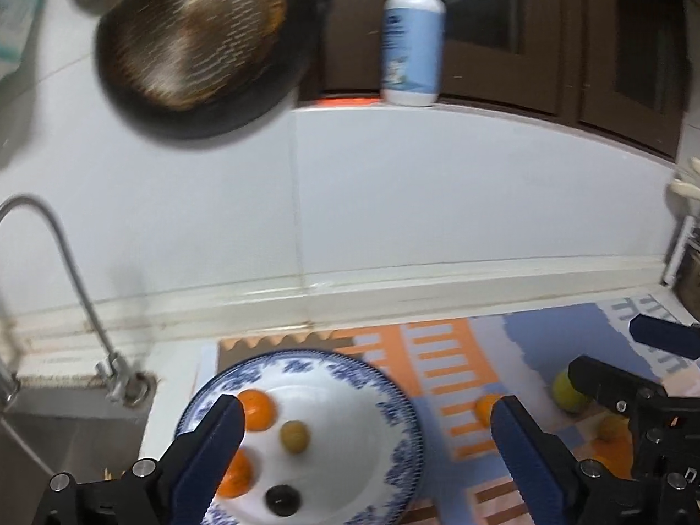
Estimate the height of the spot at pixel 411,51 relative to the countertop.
30.3 cm
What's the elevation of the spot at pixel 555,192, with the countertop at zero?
15.5 cm
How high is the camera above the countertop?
25.5 cm
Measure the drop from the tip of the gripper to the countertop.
15.0 cm
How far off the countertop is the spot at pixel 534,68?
32.0 cm
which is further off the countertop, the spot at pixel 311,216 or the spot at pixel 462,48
the spot at pixel 462,48
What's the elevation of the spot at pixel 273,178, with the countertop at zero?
17.3 cm
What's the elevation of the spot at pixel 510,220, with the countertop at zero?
11.4 cm
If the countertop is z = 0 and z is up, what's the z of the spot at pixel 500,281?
3.3 cm
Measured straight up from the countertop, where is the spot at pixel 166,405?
0.0 cm
